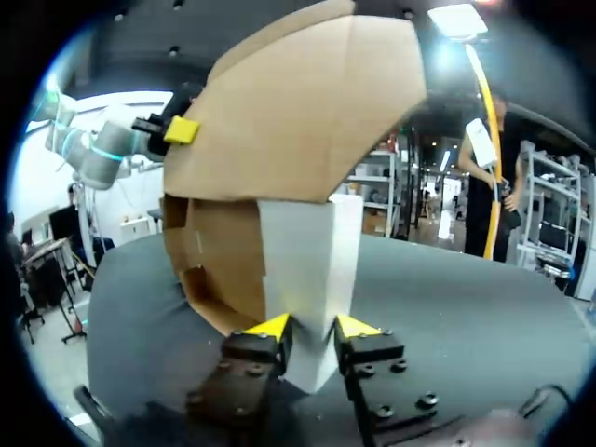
| the white panel seen at (307, 251) depth | 9 centimeters. |
| farther object (the spot at (289, 195) | the spot at (372, 296)) | The spot at (372, 296). |
| the spot at (429, 320) camera range | 19 centimeters. |
| sensor-to-spot at (281, 338) distance | 8 centimeters. |
| the spot at (314, 85) z-depth | 8 centimeters. |
| true distance the spot at (372, 296) to the white panel seen at (307, 251) | 20 centimeters. |
| depth at the spot at (426, 213) | 449 centimeters. |
